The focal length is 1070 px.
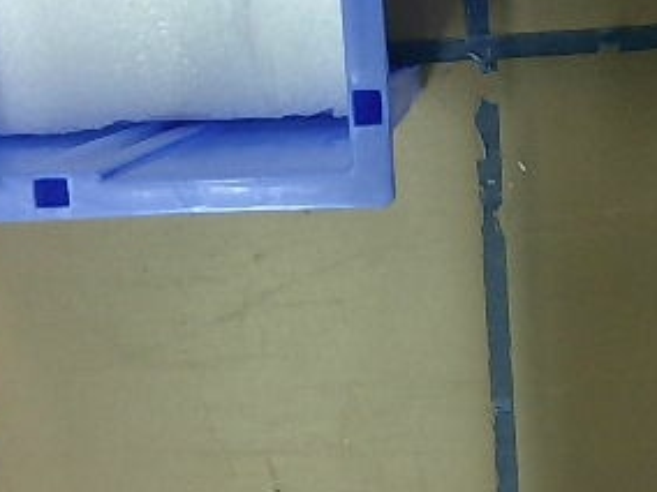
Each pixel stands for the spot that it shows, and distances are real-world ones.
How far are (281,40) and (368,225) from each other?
3.57 inches

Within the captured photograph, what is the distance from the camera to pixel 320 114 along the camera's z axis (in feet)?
1.380

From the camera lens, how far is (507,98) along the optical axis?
0.439 metres

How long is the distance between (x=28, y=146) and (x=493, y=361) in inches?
8.22

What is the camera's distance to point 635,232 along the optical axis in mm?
443

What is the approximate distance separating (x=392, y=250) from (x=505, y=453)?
0.344 ft

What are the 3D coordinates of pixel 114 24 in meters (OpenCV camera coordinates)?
(-0.081, -0.085, 0.422)

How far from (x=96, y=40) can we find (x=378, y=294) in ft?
0.508

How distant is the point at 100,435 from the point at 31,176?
200 mm

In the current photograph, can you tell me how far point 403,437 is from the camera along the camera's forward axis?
47.8 cm

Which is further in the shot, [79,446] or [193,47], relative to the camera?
[79,446]

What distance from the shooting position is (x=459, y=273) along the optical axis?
0.458 metres

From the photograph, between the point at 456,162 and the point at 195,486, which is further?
the point at 195,486

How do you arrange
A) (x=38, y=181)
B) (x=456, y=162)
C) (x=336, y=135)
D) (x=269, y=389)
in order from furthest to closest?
(x=269, y=389), (x=456, y=162), (x=336, y=135), (x=38, y=181)

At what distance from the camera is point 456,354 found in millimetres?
466

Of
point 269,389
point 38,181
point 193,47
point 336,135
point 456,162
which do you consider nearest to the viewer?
point 38,181

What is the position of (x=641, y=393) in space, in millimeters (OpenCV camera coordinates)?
(136, 65, 458)

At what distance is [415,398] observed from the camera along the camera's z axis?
47.3cm

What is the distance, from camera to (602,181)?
44.0 cm

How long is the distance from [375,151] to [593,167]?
6.33 inches

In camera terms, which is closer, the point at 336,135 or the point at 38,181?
the point at 38,181

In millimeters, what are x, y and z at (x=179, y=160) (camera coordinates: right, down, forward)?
(-47, -28, 353)

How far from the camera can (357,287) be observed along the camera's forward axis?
1.529ft
